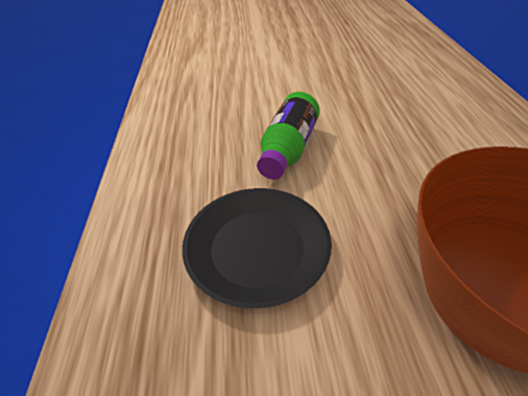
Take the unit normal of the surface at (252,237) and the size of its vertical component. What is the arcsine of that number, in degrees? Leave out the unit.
90
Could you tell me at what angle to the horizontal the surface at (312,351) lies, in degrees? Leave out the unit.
0
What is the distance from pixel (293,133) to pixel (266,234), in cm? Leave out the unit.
12
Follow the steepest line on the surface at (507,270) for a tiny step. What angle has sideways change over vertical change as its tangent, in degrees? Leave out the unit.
90
